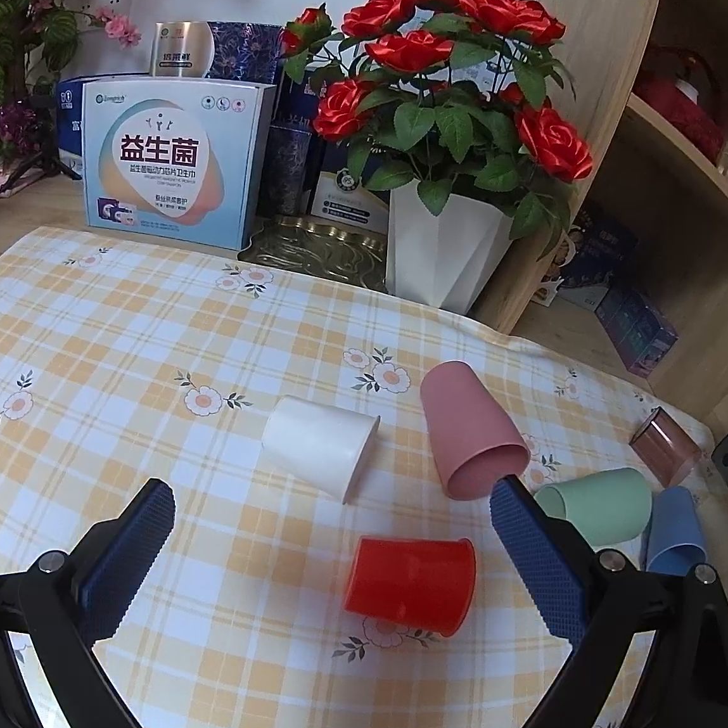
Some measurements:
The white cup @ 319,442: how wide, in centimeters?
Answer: 6.8 cm.
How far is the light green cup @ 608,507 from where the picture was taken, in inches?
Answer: 9.5 in.
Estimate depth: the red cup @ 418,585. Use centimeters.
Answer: 18.5 cm.
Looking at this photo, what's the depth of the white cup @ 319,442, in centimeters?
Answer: 24.0 cm.
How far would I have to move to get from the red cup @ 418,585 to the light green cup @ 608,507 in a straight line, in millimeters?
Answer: 187 mm.
